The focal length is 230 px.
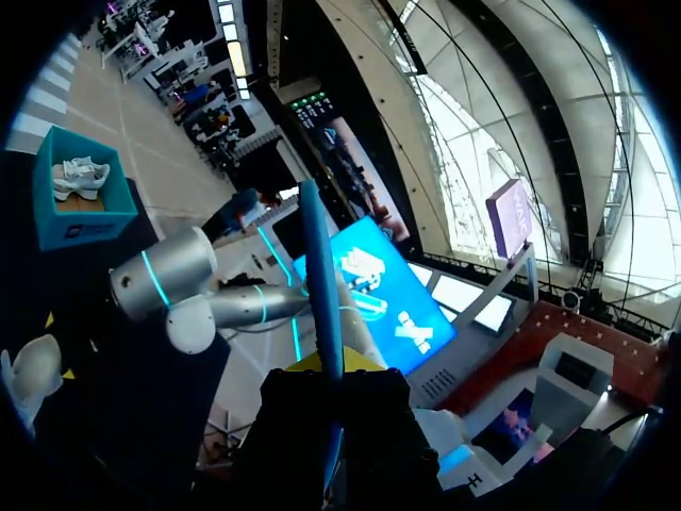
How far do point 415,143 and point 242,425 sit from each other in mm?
6562

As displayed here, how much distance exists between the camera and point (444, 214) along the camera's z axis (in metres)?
5.62

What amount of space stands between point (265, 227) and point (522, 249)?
6.49m

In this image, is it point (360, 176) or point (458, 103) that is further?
point (360, 176)

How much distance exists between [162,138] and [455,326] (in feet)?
17.77

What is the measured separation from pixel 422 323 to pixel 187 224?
3.35 meters

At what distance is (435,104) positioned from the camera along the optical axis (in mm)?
4182

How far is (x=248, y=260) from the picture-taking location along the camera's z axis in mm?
4777

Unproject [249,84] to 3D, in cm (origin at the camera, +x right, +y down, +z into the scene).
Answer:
(-281.7, -558.8, 509.6)

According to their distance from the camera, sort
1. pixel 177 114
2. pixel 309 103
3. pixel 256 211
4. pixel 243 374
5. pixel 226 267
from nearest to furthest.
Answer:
pixel 243 374, pixel 256 211, pixel 226 267, pixel 177 114, pixel 309 103

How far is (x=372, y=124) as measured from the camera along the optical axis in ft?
17.52

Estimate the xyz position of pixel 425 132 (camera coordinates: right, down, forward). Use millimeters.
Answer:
(2359, -3493, 5090)

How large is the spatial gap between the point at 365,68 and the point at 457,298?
18.743 ft

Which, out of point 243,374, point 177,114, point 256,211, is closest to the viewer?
point 243,374

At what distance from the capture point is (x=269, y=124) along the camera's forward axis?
5703 millimetres

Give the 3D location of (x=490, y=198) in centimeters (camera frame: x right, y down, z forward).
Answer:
(133.8, -55.0, 160.7)

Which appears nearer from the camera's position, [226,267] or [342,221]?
[226,267]

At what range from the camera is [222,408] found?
1.40 metres

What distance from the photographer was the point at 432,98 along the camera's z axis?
4.12 metres

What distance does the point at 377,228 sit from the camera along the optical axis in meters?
1.53

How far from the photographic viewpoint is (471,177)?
14.505 feet

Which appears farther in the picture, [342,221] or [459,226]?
[342,221]

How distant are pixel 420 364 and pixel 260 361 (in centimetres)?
220.3
